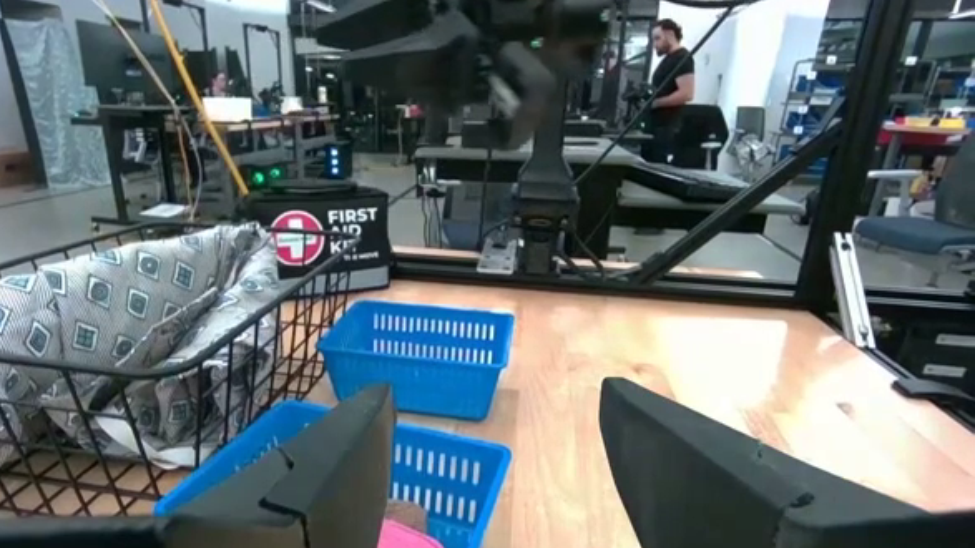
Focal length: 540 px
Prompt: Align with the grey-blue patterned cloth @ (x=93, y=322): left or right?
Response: Left

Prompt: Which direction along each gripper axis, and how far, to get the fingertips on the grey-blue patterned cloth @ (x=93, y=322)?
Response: Left by 242 mm, down by 75 mm and forward by 225 mm

